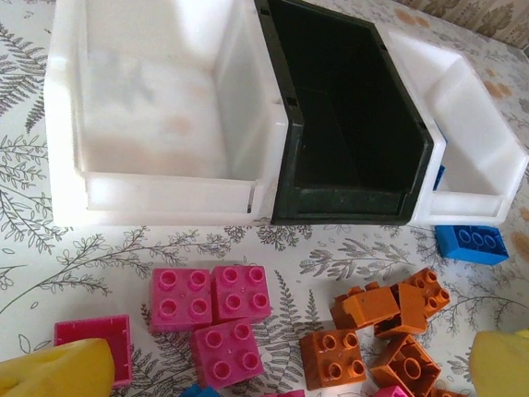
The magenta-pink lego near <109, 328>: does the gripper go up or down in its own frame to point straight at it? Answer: Down.
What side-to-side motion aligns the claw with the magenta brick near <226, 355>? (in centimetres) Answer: Left by 3.2 centimetres.
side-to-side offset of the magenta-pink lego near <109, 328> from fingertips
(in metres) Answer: Left by 0.086 metres.
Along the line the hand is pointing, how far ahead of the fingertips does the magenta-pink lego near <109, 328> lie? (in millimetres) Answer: Roughly 63 millimetres.
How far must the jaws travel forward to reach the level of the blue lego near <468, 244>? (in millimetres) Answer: Roughly 208 millimetres.
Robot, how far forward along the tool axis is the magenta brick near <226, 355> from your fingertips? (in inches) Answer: Roughly 2.8 inches.
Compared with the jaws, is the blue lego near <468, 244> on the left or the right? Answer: Right.
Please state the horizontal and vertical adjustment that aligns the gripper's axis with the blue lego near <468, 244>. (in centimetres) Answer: Right by 16.1 centimetres; down by 8.4 centimetres.
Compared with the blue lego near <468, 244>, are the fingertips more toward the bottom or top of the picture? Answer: Bottom.
